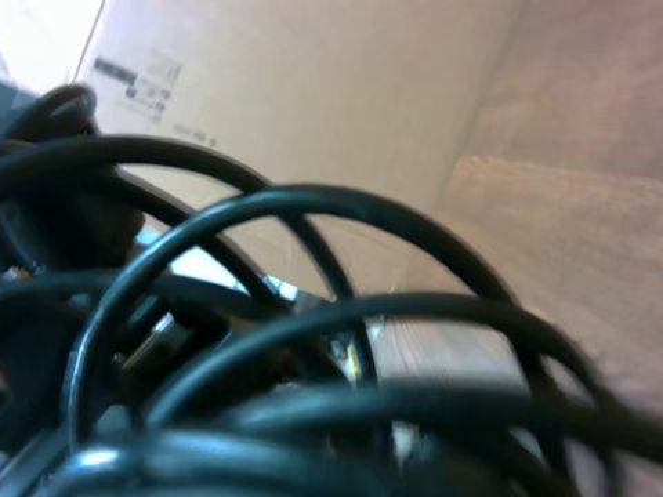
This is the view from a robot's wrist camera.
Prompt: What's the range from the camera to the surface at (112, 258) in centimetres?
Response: 18.9 centimetres.

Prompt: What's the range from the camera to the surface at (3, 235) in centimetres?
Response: 17.3 centimetres.

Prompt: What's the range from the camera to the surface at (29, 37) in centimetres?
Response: 71.9 centimetres.

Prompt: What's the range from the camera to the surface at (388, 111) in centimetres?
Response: 83.2 centimetres.

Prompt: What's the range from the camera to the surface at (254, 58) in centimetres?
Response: 77.6 centimetres.

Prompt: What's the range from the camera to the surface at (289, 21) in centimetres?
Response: 77.0 centimetres.

